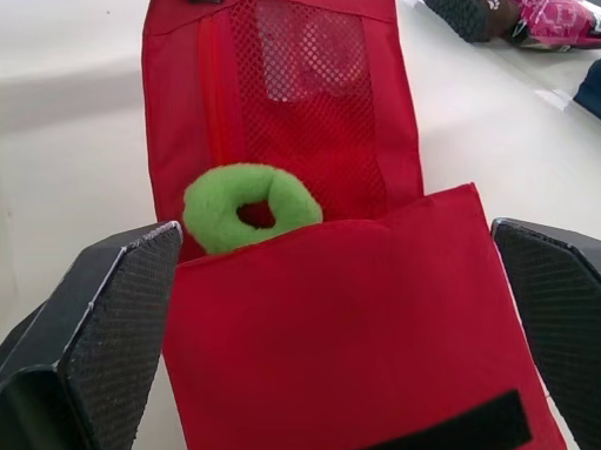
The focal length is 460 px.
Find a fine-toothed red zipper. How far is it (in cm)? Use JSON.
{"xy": [207, 34], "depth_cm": 27.7}
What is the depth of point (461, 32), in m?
0.567
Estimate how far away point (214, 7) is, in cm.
28.1
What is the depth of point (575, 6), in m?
0.534
